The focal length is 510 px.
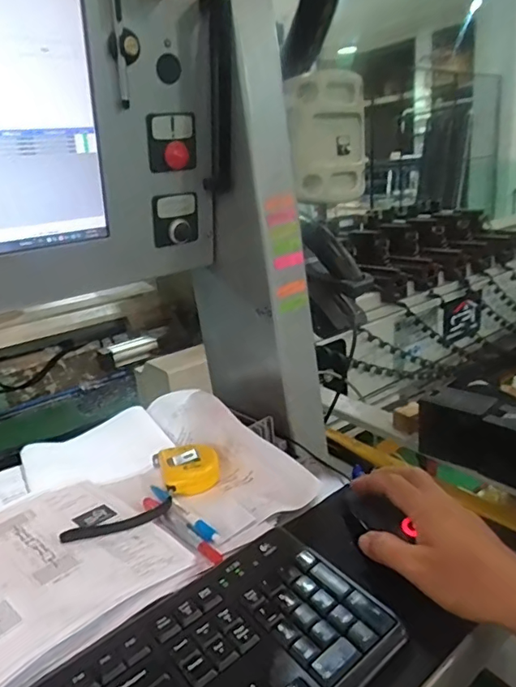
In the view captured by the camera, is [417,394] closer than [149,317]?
No

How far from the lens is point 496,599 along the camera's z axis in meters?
0.361

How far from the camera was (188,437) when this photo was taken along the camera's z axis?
649 millimetres

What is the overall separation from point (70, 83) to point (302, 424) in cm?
44.7

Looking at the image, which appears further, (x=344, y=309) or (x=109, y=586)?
(x=344, y=309)

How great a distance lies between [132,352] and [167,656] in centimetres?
166.0

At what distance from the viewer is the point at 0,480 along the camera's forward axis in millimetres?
594

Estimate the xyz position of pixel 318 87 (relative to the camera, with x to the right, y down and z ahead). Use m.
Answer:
(0.203, -0.864, 1.714)

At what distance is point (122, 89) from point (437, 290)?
2389 millimetres

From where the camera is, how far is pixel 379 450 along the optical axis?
142.2 cm

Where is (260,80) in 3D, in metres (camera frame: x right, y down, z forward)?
(0.003, -0.292, 0.566)

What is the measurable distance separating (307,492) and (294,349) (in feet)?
0.579

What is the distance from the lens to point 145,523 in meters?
0.492

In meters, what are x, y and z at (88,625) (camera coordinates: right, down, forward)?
(-0.125, 0.209, 0.377)

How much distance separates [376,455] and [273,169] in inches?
40.69

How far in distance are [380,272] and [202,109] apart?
176.2 cm

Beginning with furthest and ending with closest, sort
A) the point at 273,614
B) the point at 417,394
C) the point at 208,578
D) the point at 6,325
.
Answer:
the point at 417,394
the point at 6,325
the point at 208,578
the point at 273,614

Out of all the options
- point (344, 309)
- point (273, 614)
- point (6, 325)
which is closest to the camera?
point (273, 614)

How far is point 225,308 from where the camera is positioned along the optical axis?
676 mm

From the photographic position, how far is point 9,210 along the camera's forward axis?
495 millimetres

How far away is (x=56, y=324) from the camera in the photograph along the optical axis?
2247 mm

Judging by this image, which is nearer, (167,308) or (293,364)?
(293,364)

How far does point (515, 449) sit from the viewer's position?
3.167ft
